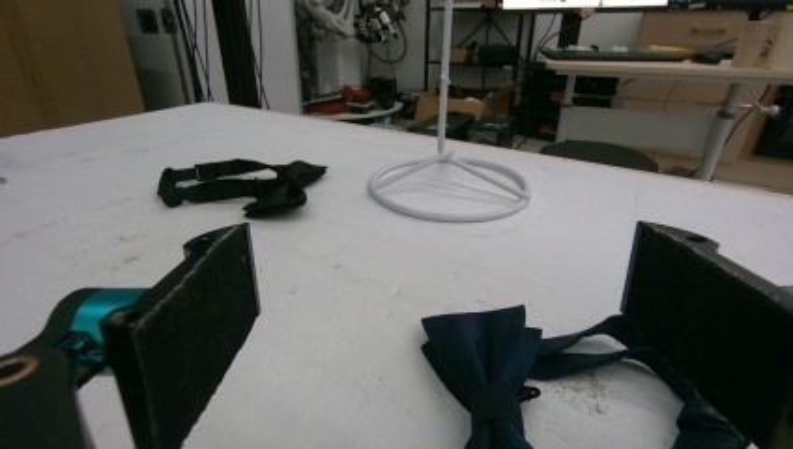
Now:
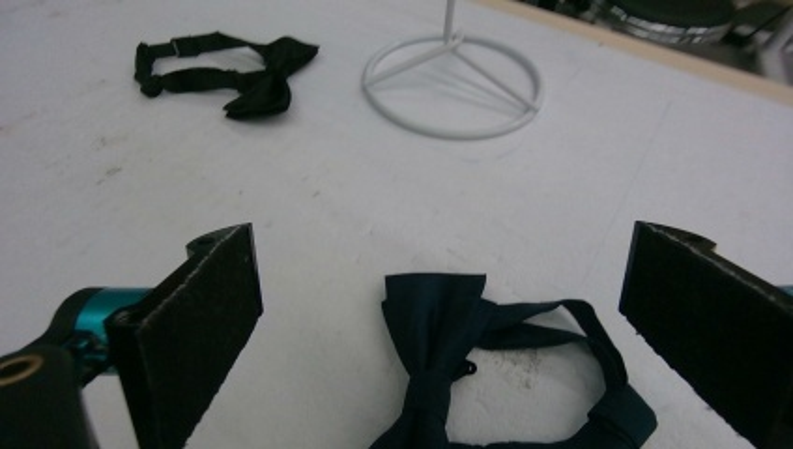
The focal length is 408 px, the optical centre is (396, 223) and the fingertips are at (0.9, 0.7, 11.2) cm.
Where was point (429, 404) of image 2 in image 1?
[503, 412]
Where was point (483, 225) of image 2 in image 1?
[506, 280]
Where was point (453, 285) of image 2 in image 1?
[493, 319]
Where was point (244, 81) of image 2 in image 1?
[262, 187]
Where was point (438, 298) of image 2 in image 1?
[481, 331]
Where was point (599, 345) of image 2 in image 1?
[659, 367]
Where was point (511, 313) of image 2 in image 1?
[558, 341]
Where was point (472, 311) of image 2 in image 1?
[520, 335]
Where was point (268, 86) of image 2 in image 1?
[285, 190]
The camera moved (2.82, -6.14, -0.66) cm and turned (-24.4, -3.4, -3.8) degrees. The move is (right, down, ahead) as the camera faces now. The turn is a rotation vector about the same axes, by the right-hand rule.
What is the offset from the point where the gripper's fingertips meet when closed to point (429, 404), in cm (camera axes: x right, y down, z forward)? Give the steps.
Match in image 1: (503, 412)
Lens distortion: small
With the camera's turn undone = (503, 412) rotated by (24.4, 3.4, 3.8) degrees = (512, 234)
Disparity in y = 234 − 404 = -170 px
Pixels from centre = 234 − 223 = 11 px
Depth = (focal length × move down − pixels from centre × move ahead) ÷ disparity = (408 × (-6.14) − 11 × (-0.66)) ÷ (-170) = (-2505.12 − (-7.26)) ÷ (-170) = -2497.86 ÷ (-170) = 14.7 cm
Right of the camera = (x − centre x) × depth ÷ focal length = (429 − 396) × 14.7 ÷ 408 = 1.2 cm
Down from the camera = (y − centre y) × depth ÷ focal length = (404 − 223) × 14.7 ÷ 408 = 6.5 cm
From the fingertips = (right, down, depth) − fingertips = (1.2, 6.5, 14.7) − (0.9, 0.7, 11.2) = (0.3, 5.8, 3.5) cm
Between the fingers? no
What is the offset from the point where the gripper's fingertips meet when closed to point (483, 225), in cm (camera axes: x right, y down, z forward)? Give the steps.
Match in image 1: (506, 280)
Lens distortion: small
With the camera's turn undone = (506, 280) rotated by (24.4, 3.4, 3.8) degrees = (538, 111)
Disparity in y = 111 − 225 = -114 px
Pixels from centre = 111 − 223 = -112 px
Depth = (focal length × move down − pixels from centre × move ahead) ÷ disparity = (408 × (-6.14) − (-112) × (-0.66)) ÷ (-114) = (-2505.12 − 73.92) ÷ (-114) = -2579.04 ÷ (-114) = 22.6 cm
Right of the camera = (x − centre x) × depth ÷ focal length = (483 − 396) × 22.6 ÷ 408 = 4.8 cm
Down from the camera = (y − centre y) × depth ÷ focal length = (225 − 223) × 22.6 ÷ 408 = 0.1 cm
From the fingertips = (right, down, depth) − fingertips = (4.8, 0.1, 22.6) − (0.9, 0.7, 11.2) = (3.9, -0.6, 11.4) cm
Between the fingers? no
